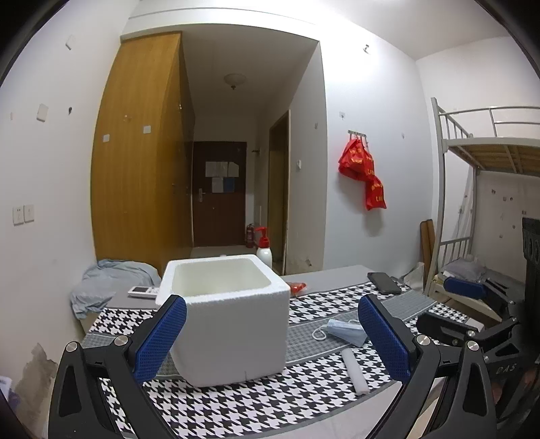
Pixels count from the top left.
Query: Need the closer of point x=289, y=174 and point x=314, y=70 to the camera. Reply in plain English.
Result: I'd say point x=314, y=70.
Query: Depth to point x=310, y=83, please. Reply in plain English.
Result: Depth: 1.58 meters.
Query: Given point x=409, y=250 and point x=222, y=394, return the one closer to the camera. Reply in plain English.
Result: Point x=222, y=394 sits closer.
Query: Tell me the distance from the viewpoint to point x=368, y=163. Reply in plain English.
Result: I'd say 1.47 meters.
Query: Give me the range from the camera to point x=339, y=112. Reply in plain English.
Result: About 1.44 meters from the camera.
